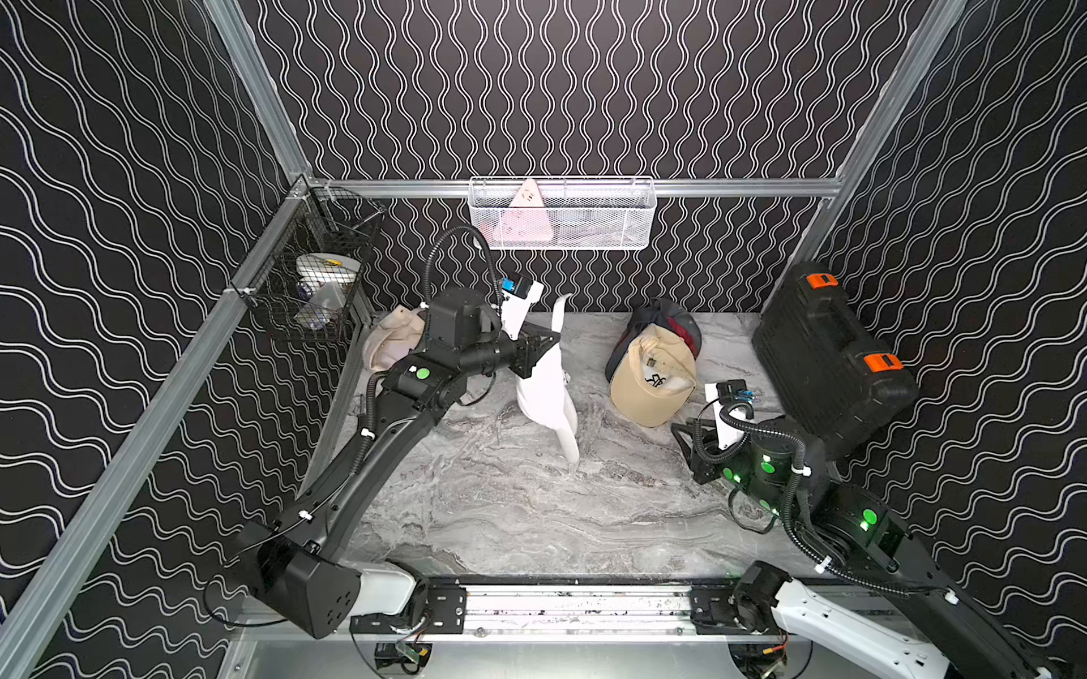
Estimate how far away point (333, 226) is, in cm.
102.0
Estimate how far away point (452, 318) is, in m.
0.510
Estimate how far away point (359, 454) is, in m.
0.449
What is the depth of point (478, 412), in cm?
102.6
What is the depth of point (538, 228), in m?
0.899
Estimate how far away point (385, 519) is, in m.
0.864
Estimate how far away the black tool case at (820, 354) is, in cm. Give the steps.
Edge pixels: (776, 384), (865, 325)
Actual span ≈ 24.5 cm
Span in pixels = √((865 − 776)² + (384 − 325)²) = 107 px
Focal length ≈ 420 px
Depth = focal length × actual span ÷ span in pixels = 420 × 24.5 ÷ 107 = 96.2 cm
